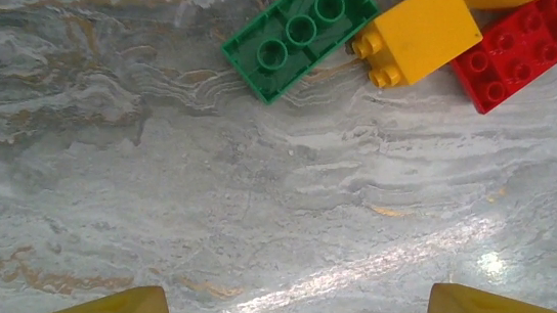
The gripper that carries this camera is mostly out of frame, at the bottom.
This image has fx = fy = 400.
distance camera to the yellow brick at (425, 31)	16.7 centimeters
distance camera to the green brick at (328, 7)	17.7 centimeters
tool-frame planar TCP move to the yellow brick at (425, 31)	5.4 centimeters to the right, 4.7 centimeters up
offset from gripper axis to the green brick at (328, 7)	1.4 centimeters to the right, 5.5 centimeters up
